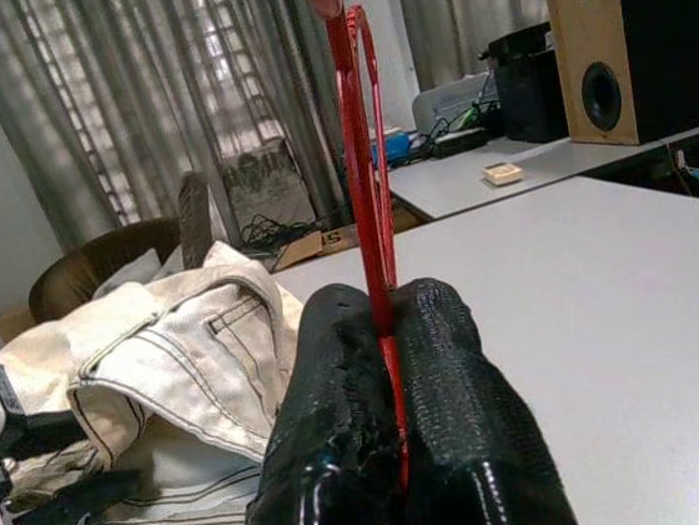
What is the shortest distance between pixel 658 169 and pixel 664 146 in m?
0.094

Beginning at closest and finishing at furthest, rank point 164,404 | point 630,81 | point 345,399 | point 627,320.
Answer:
1. point 345,399
2. point 164,404
3. point 627,320
4. point 630,81

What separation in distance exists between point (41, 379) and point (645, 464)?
38.1 centimetres

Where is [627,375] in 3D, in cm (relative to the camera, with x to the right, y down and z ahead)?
(15.4, 6.3, 27.6)

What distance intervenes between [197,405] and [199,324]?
0.045m

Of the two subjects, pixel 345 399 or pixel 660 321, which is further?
pixel 660 321

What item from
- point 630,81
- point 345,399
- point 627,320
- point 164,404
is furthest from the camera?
point 630,81

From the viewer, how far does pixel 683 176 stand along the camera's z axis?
868mm

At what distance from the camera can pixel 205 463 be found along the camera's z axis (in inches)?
10.44

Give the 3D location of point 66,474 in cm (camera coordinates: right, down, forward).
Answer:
(-16.2, 12.2, 28.7)

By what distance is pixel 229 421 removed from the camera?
0.789 feet

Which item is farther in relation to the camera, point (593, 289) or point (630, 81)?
point (630, 81)

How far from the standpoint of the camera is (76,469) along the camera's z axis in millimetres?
287

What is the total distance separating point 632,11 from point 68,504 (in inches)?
33.30

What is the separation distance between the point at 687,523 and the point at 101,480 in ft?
0.877

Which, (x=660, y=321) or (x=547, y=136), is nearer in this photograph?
(x=660, y=321)

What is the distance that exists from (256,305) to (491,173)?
61.9cm

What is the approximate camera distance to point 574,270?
1.387 ft

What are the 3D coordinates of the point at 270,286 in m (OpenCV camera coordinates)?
(-0.049, 0.016, 0.315)

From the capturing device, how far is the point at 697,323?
0.301 meters

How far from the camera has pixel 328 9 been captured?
7.0cm

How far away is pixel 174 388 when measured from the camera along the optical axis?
0.784ft

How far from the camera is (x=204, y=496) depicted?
253mm
